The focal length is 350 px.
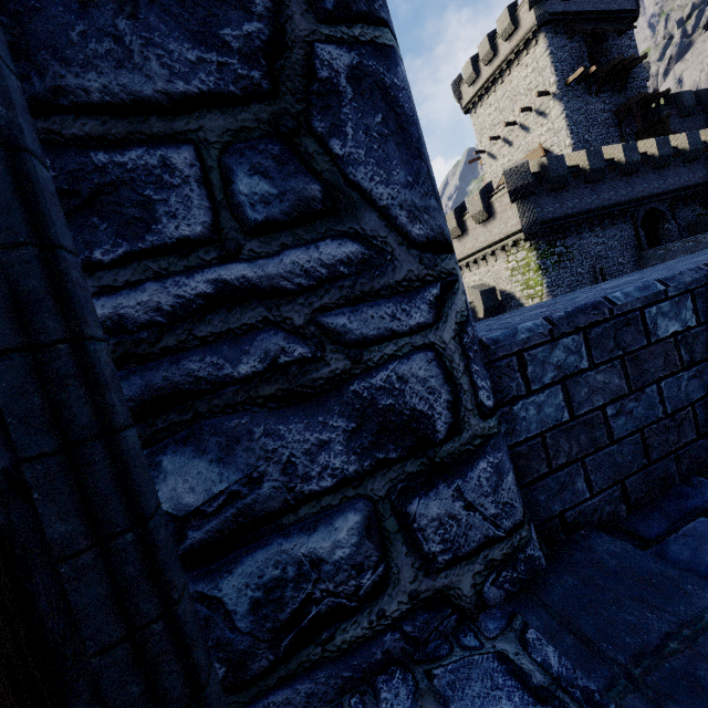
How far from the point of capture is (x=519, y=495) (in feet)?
4.83

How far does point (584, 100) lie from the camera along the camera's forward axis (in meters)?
28.4

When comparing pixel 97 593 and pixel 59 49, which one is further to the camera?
pixel 59 49

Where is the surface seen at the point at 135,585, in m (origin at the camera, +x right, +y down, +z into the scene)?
(-0.41, 0.43, 0.66)

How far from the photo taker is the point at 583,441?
1.63m

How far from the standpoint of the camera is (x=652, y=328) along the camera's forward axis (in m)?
1.77

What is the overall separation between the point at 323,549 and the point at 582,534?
1.20 meters

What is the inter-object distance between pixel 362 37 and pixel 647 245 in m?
33.1

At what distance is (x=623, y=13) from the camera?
2928 cm

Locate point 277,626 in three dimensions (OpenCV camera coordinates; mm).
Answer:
(-244, 864, 1122)

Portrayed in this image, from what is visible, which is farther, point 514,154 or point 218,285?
point 514,154

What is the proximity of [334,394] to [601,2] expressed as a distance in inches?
1738

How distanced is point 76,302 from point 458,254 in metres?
29.0

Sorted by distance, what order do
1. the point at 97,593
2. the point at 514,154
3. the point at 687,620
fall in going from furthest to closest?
the point at 514,154
the point at 687,620
the point at 97,593

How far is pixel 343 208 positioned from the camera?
1218mm

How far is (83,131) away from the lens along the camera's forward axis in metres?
1.01

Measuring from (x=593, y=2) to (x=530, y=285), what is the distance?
25815 mm

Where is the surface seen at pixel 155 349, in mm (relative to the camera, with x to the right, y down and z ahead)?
(-587, -15, 1046)

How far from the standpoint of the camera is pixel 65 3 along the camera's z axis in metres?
1.00

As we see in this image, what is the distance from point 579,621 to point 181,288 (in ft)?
5.56

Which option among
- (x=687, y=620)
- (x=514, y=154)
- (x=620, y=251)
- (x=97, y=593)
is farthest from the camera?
(x=514, y=154)

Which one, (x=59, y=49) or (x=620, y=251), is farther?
(x=620, y=251)

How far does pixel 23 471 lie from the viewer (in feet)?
1.97
